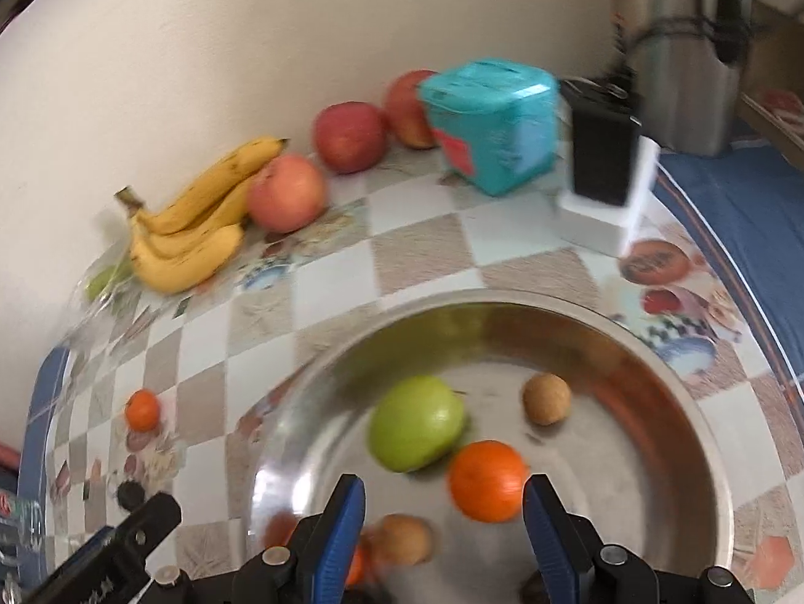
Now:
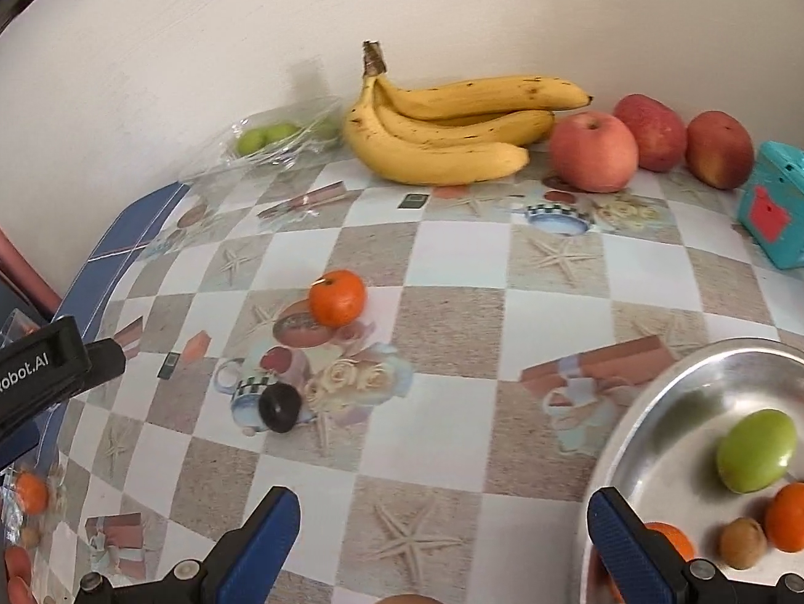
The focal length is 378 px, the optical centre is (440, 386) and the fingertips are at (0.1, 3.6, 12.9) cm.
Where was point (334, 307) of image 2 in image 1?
[137, 419]
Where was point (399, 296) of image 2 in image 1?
[175, 393]
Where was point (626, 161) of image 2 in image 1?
[301, 191]
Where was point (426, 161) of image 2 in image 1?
[179, 272]
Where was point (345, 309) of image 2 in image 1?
[142, 419]
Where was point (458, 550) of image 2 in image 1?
[224, 563]
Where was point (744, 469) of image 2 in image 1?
[385, 450]
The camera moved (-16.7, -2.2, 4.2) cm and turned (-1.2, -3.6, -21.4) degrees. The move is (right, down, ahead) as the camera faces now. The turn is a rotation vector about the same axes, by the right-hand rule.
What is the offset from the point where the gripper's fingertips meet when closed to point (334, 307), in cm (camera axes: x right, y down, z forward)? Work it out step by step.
Same point in image 1: (137, 419)
Lens distortion: too large to triangulate
Depth: about 21.2 cm
Right of the camera: about -6.2 cm
Down from the camera: about -4.7 cm
From the fingertips = (right, down, depth) - fingertips = (-6.2, -4.7, 21.2) - (0.1, 3.6, 12.9) = (-6.3, -8.3, 8.3) cm
Between the fingers? no
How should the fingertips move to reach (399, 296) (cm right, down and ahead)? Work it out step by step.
Same point in image 1: (175, 393)
Lens distortion: too large to triangulate
Depth: about 23.4 cm
Right of the camera = (x - centre x) * depth / focal length = (399 - 440) * 23.4 / 378 = -2.5 cm
Down from the camera = (y - centre y) * depth / focal length = (296 - 386) * 23.4 / 378 = -5.6 cm
From the fingertips = (right, down, depth) - fingertips = (-2.5, -5.6, 23.4) - (0.1, 3.6, 12.9) = (-2.6, -9.2, 10.5) cm
Between the fingers? no
